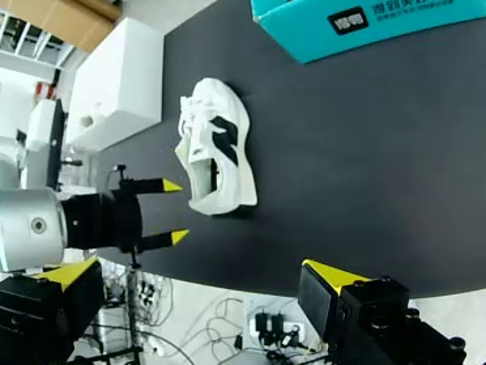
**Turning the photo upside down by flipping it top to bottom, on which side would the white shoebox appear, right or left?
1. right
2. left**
2

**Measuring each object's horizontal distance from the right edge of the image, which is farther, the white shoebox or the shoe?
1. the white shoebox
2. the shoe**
1

